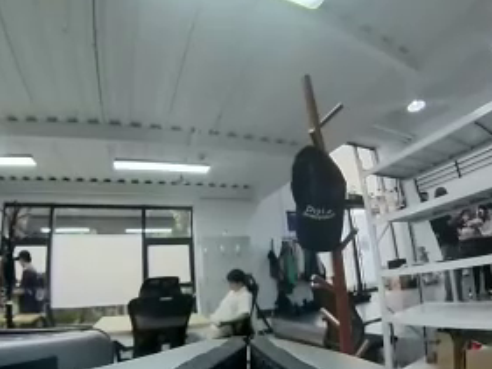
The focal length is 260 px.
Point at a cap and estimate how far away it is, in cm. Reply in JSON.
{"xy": [317, 181], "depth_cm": 63.5}
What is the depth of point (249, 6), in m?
1.36
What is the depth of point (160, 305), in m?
1.73
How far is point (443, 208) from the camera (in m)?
1.64
